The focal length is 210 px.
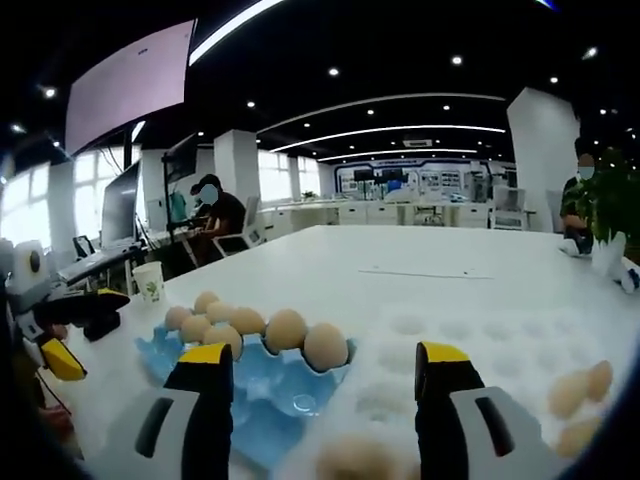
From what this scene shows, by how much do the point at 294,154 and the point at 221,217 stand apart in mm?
4706

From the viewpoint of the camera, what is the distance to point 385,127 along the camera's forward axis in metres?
4.419

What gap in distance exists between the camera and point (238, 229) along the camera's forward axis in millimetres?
1880

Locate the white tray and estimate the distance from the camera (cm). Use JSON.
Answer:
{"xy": [490, 352], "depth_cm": 12.9}

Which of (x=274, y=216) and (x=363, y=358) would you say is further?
(x=274, y=216)

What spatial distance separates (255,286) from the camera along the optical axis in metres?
0.420

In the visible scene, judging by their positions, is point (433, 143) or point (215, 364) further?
point (433, 143)

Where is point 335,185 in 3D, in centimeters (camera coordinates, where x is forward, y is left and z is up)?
(604.9, -35.3, 185.5)

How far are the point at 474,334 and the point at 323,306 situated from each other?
224 mm

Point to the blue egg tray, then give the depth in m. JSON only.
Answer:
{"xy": [270, 389], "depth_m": 0.130}

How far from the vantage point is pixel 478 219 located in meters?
2.035

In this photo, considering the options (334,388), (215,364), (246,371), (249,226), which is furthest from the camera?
(249,226)

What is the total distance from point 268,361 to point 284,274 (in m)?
0.315

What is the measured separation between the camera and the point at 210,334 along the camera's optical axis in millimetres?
169

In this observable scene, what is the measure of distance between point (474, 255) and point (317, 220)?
334.8 centimetres

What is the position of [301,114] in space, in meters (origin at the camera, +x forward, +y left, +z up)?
(3.787, 0.464, 2.816)

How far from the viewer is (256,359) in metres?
0.171

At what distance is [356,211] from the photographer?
8.983 ft

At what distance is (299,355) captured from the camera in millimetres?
167
